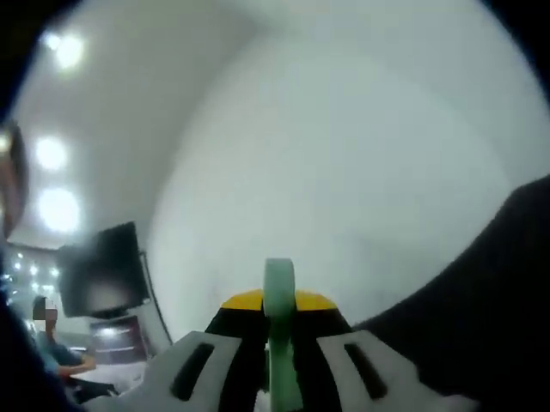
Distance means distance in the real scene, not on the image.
measured distance the spot at (233, 261) to the spot at (345, 304): 52.2 cm
closer: the spot at (355, 267) or the spot at (155, 154): The spot at (355, 267)
the spot at (233, 261)/the spot at (197, 280) farther from lens: The spot at (197, 280)
range the spot at (355, 267) to the spot at (155, 154): 153.0 cm
measured depth of the spot at (345, 304): 49.4 cm
3D dist the spot at (197, 280) to the spot at (150, 224): 108.7 cm
viewer distance to the spot at (199, 130): 104.3 cm
the spot at (150, 224) distance from viewpoint: 160.5 cm
